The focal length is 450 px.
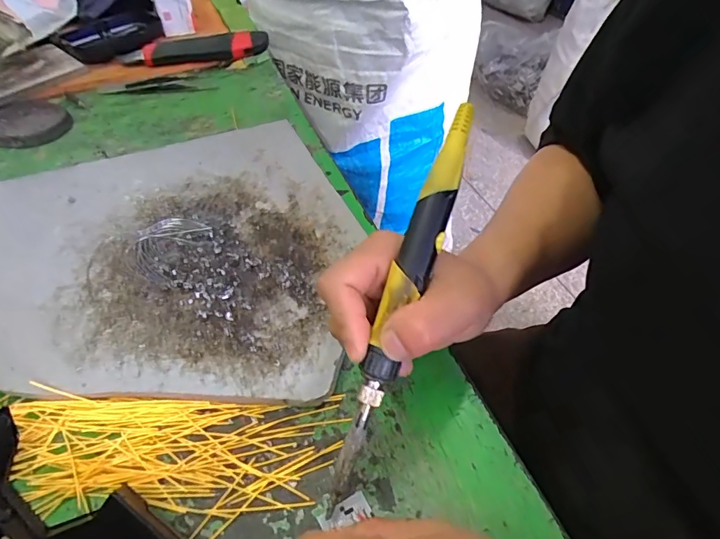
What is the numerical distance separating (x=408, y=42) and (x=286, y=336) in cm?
41.9

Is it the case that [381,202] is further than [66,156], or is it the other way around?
[381,202]

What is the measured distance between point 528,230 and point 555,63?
1.441 m

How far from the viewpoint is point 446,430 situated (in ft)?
0.812

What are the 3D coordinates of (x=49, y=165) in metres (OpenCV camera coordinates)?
(-0.280, -0.094, 0.406)

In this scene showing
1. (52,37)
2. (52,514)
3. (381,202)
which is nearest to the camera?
(52,514)

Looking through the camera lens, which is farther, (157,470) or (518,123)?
(518,123)

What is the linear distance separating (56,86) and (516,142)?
1426 millimetres

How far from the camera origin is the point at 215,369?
0.852 feet

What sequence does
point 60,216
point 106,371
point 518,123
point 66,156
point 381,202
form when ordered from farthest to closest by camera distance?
point 518,123, point 381,202, point 66,156, point 60,216, point 106,371

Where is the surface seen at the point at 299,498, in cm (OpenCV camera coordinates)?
(-3.0, 11.5, 22.5)

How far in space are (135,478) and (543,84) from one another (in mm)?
1655

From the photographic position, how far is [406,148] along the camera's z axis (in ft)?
2.308

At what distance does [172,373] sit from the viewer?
0.847 ft

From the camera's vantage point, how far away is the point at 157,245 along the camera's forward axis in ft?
1.056

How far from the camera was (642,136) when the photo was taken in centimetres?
21.9

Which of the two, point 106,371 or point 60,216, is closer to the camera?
point 106,371

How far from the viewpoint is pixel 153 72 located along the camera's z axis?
51.9 centimetres

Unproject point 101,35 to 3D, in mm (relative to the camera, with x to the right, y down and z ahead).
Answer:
(-315, -285, 549)

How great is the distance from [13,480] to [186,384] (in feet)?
0.302

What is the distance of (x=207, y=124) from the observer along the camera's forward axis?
449 mm

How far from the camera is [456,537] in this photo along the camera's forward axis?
164mm

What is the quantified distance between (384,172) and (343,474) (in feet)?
1.840
